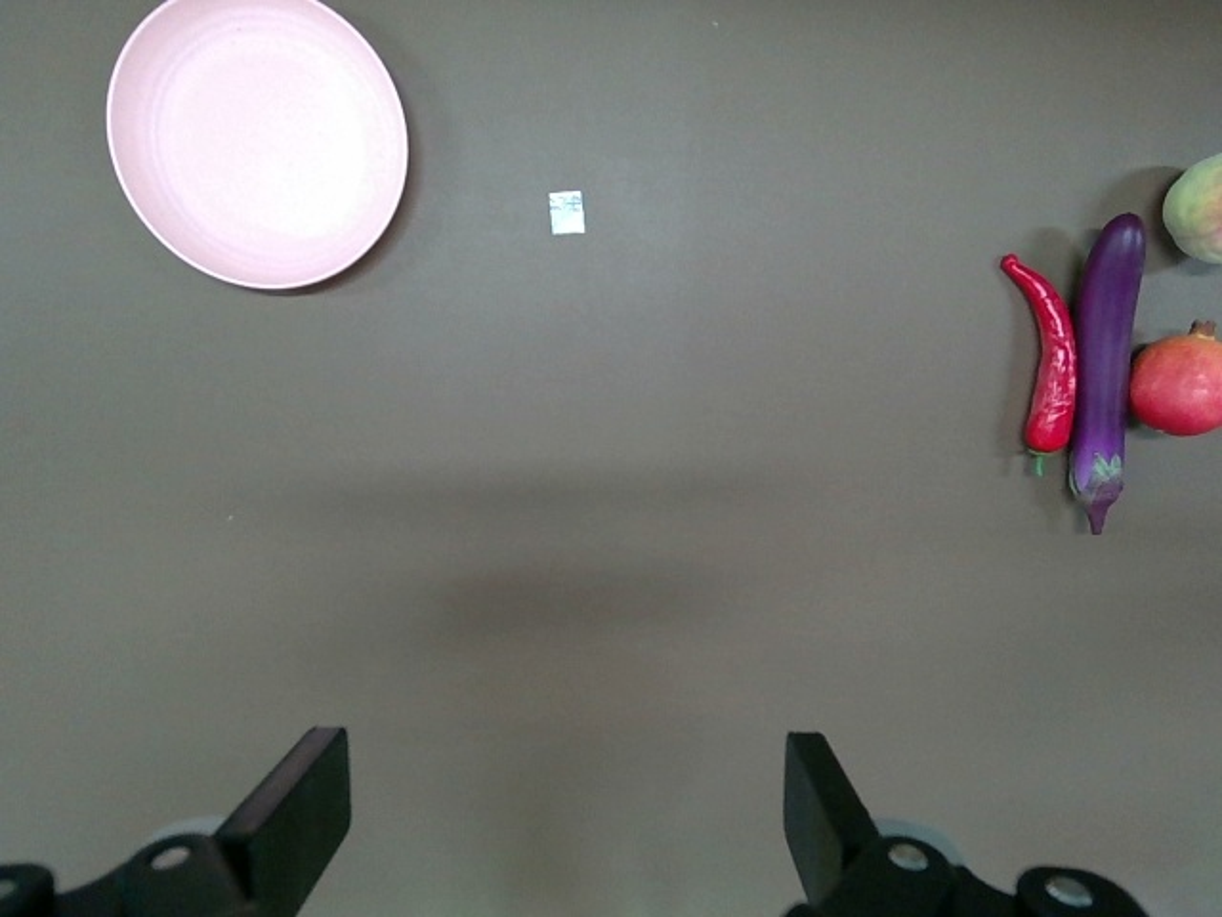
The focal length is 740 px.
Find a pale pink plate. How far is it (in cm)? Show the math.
Pixel: (256, 128)
Opposite edges: (109, 144), (407, 144)
Size in the image = 407 - 109 = 298 px
Actual size ~ 19.8 cm
Distance = focal length * actual size / size in the image = 740 * 19.8 / 298 = 49.2 cm
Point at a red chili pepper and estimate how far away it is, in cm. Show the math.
Pixel: (1051, 421)
Opposite edges: (1033, 272), (1059, 450)
Size in the image = sqrt((1059 - 1033)**2 + (450 - 272)**2) = 180 px
Actual size ~ 14.4 cm
Distance = focal length * actual size / size in the image = 740 * 14.4 / 180 = 59.2 cm
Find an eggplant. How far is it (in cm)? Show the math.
Pixel: (1104, 314)
Opposite edges: (1087, 515), (1116, 217)
Size in the image = sqrt((1116 - 1087)**2 + (515 - 217)**2) = 299 px
Actual size ~ 23.7 cm
Distance = focal length * actual size / size in the image = 740 * 23.7 / 299 = 58.7 cm
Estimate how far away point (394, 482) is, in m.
0.58
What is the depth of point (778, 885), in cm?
67.3
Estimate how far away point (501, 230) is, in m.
0.55
